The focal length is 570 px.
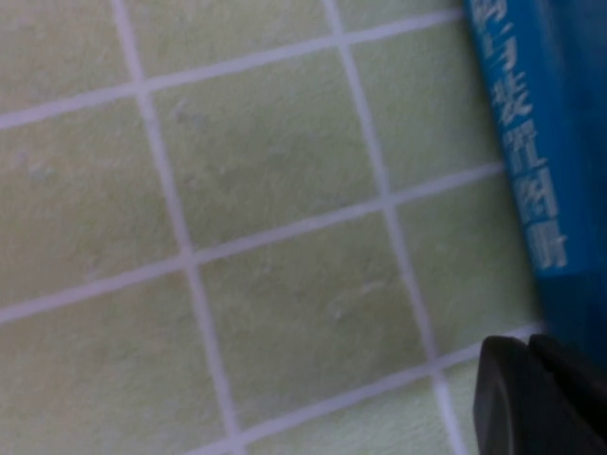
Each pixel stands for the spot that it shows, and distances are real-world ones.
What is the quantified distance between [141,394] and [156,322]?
0.016m

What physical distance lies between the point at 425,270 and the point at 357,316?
0.76 inches

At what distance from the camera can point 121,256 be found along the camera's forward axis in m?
0.129

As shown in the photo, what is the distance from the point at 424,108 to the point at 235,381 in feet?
0.258

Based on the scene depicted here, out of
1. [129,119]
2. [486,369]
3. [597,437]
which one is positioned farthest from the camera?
[129,119]

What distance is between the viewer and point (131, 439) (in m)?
0.126

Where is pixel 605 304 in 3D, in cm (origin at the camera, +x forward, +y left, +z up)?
(11.2, -5.9, -1.4)

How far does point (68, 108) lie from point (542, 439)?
113 millimetres

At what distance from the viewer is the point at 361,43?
139mm

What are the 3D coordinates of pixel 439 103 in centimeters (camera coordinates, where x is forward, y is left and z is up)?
(14.0, -3.4, 3.2)

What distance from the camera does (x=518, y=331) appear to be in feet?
0.450

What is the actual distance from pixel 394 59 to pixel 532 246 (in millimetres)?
55

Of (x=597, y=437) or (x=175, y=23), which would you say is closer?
(x=597, y=437)

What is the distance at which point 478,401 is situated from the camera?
11.4 centimetres

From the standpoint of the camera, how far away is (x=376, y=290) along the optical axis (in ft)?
0.430

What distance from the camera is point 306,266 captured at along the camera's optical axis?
0.131 metres

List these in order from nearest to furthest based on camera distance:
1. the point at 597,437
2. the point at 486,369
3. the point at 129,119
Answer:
the point at 597,437 < the point at 486,369 < the point at 129,119

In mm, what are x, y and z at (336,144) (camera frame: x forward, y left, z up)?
(135, -9, 21)

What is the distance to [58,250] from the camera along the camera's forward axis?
12.8cm

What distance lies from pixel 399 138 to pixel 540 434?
0.079m

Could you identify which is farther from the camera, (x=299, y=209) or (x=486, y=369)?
(x=299, y=209)

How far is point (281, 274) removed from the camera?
131mm
